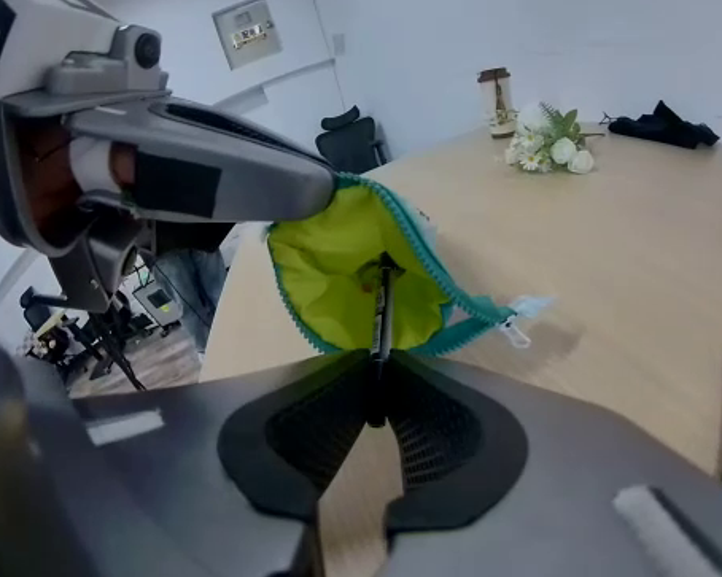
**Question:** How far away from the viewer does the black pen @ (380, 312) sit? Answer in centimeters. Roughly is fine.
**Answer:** 13

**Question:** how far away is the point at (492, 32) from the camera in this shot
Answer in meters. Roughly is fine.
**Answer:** 0.45

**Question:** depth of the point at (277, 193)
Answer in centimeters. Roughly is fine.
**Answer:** 8

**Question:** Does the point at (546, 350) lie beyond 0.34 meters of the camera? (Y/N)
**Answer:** N

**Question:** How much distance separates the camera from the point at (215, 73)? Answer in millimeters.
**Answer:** 1326

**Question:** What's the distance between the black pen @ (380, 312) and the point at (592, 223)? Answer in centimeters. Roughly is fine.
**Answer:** 26

